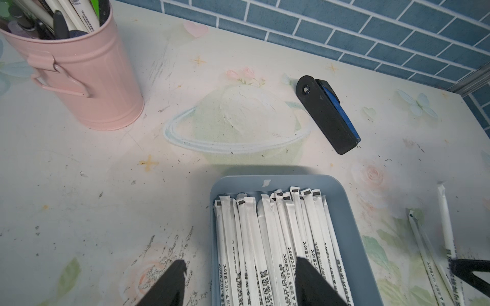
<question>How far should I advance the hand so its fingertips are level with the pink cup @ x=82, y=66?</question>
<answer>I'd say 12.3 cm.</answer>
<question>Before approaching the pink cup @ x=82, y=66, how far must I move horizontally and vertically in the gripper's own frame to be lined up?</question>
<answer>It's 14.9 cm left and 9.2 cm up.</answer>
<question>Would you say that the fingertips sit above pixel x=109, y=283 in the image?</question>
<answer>Yes.</answer>
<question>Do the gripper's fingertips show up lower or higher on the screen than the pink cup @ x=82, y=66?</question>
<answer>In the camera image, the gripper's fingertips appear lower than the pink cup @ x=82, y=66.</answer>
